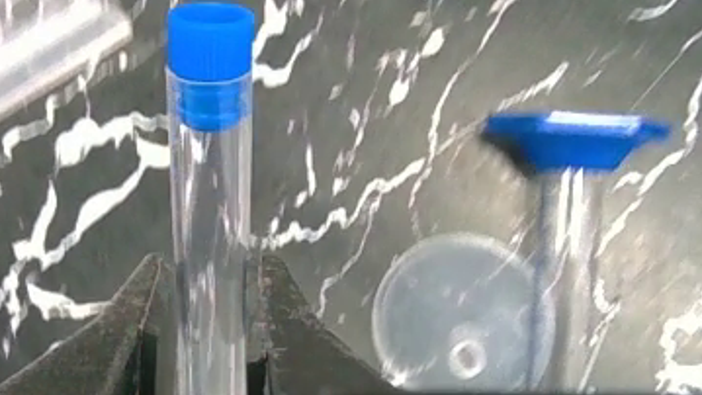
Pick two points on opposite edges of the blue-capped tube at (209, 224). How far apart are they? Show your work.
Actual span ≈ 1.3 cm
Edges: (173, 224), (249, 224)
Span in the image = 249 - 173 = 76 px
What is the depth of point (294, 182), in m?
0.327
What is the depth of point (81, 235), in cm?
34.4
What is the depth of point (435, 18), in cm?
32.1
